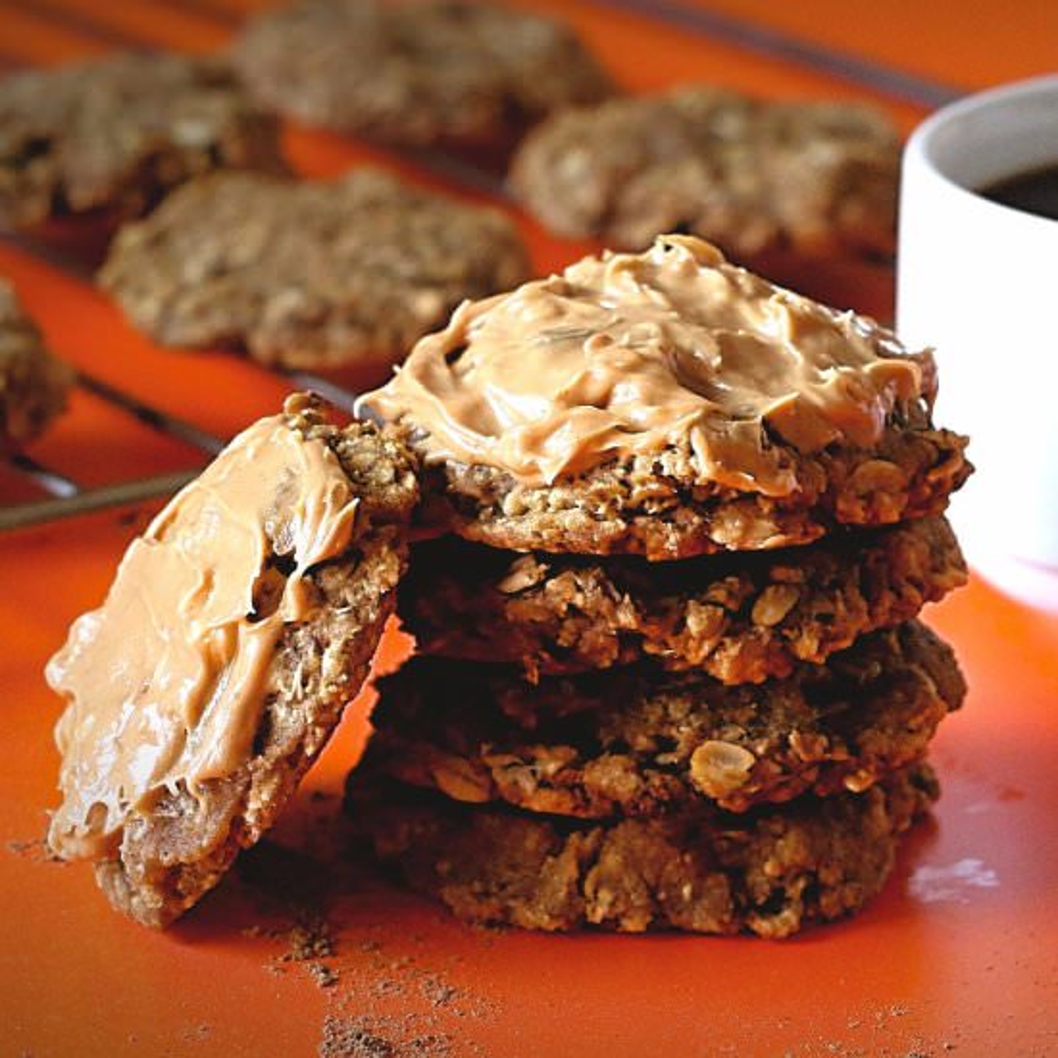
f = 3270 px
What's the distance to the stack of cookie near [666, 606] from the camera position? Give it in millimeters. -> roughly 390 millimeters
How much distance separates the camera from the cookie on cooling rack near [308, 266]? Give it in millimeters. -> roughly 586 millimeters
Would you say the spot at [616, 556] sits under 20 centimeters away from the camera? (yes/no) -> no
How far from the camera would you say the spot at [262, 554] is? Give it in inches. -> roughly 15.4 inches
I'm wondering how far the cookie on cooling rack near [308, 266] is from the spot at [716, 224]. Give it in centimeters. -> roughly 7.9 centimeters
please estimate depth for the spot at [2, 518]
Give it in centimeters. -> roughly 50.7 centimeters
